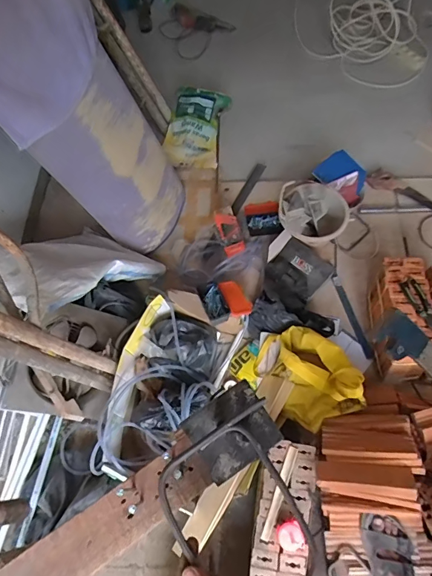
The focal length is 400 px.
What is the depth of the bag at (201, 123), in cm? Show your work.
Opposite edges: (203, 89), (186, 168)
True span ≈ 36.8 cm
Span in pixels = √((203 − 186)² + (168 − 89)²) = 81 px
Depth = focal length × true span / span in pixels = 400 × 36.8 / 81 = 181.7 cm
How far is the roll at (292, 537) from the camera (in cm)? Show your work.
Opposite edges: (283, 522), (296, 552)
True span ≈ 8.3 cm
Span in pixels = √((296 − 283)² + (552 − 522)²) = 33 px
Depth = focal length × true span / span in pixels = 400 × 8.3 / 33 = 100.6 cm
